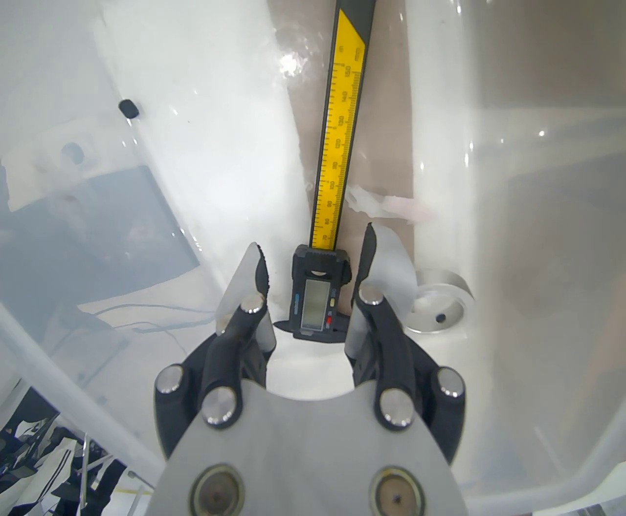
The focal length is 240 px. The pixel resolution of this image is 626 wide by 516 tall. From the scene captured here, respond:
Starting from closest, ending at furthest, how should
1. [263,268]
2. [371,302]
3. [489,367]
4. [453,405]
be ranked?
[453,405] → [371,302] → [263,268] → [489,367]

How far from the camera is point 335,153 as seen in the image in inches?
4.43

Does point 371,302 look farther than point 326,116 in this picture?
No

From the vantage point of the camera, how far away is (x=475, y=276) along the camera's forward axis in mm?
148

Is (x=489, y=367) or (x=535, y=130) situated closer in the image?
(x=535, y=130)

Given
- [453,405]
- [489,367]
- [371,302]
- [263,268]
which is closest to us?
[453,405]

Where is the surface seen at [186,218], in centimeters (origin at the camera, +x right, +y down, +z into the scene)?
(-7.9, -1.7, 14.3)

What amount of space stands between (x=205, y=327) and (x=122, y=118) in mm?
149

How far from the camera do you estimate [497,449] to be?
24.3 centimetres

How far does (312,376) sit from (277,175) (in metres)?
0.170

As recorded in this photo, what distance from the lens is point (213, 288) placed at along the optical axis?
0.165 metres

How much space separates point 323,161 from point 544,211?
11.3 cm

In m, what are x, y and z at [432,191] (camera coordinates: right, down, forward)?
(0.065, -0.030, 0.127)

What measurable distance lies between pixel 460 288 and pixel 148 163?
19.7 centimetres

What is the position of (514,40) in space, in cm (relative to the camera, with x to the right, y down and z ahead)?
(8.8, -9.1, 9.3)

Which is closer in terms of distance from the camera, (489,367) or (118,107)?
(118,107)

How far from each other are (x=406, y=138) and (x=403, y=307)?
8.3 cm

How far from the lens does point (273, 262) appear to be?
0.153 meters

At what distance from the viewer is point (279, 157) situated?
12.4 cm

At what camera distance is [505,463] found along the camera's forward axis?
25.8 centimetres

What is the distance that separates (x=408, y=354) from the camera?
68mm

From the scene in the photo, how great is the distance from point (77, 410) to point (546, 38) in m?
0.238

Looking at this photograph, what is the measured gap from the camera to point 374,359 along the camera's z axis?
69mm
